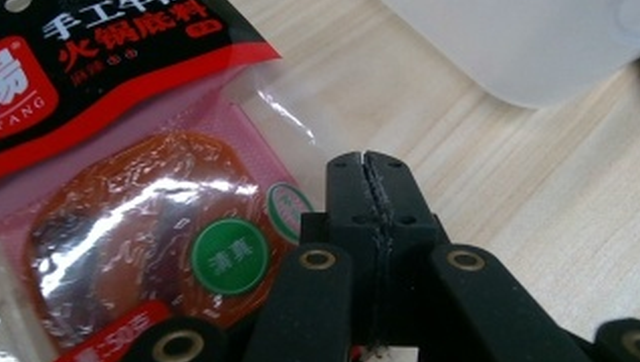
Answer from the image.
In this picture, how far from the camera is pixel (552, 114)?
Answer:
14.6 centimetres.
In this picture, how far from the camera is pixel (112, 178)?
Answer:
11.0 centimetres.
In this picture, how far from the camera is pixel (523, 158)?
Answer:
14.1 centimetres.
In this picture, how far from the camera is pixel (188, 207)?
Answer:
10.8 centimetres.
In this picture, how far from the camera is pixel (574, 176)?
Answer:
14.0 centimetres.
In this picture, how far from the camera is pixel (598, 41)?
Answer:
9.5 centimetres.
